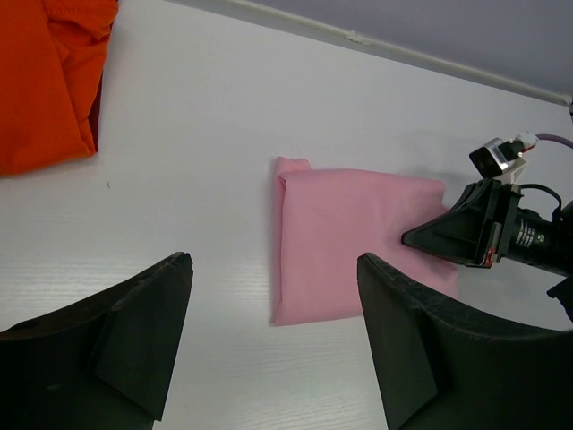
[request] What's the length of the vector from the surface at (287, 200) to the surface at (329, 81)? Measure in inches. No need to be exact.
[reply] 8
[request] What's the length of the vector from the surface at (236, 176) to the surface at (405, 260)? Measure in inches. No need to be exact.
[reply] 9
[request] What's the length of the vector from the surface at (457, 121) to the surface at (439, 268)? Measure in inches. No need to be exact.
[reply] 10
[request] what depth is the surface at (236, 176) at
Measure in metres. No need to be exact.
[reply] 0.40
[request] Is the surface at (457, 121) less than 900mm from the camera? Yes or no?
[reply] Yes
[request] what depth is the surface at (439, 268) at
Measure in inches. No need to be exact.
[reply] 18
